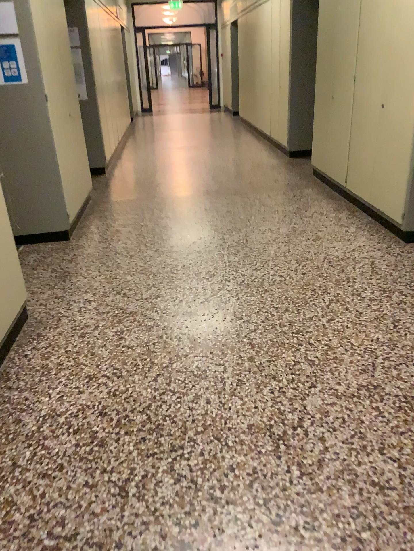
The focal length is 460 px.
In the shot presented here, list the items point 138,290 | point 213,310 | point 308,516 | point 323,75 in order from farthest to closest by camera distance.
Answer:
point 323,75 > point 138,290 > point 213,310 > point 308,516

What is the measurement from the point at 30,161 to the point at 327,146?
302 cm

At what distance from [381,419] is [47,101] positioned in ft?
10.5

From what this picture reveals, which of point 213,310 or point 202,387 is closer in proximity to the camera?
point 202,387

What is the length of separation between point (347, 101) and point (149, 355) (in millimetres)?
3263

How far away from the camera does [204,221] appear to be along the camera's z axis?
427cm

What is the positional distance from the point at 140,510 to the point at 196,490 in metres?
0.20

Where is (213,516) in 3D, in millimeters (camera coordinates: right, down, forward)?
(24, 807, 1496)

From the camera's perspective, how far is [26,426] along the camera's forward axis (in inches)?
75.3

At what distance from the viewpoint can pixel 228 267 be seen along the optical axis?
3309mm

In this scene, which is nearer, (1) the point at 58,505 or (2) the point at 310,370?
(1) the point at 58,505

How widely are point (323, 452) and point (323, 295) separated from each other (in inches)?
50.0

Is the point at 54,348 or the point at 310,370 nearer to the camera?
the point at 310,370

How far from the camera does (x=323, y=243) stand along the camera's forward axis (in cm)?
363

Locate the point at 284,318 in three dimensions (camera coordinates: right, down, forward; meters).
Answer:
(0.45, 0.28, 2.62)

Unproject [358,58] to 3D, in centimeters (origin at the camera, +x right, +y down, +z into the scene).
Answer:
(133, -185, 402)

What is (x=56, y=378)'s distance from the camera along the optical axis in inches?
86.7

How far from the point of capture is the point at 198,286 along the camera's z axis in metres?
3.04

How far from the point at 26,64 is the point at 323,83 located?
10.1ft

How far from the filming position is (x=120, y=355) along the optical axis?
2.37m

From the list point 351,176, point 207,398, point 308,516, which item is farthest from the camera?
point 351,176

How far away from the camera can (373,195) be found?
392 cm

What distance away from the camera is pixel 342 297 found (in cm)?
280
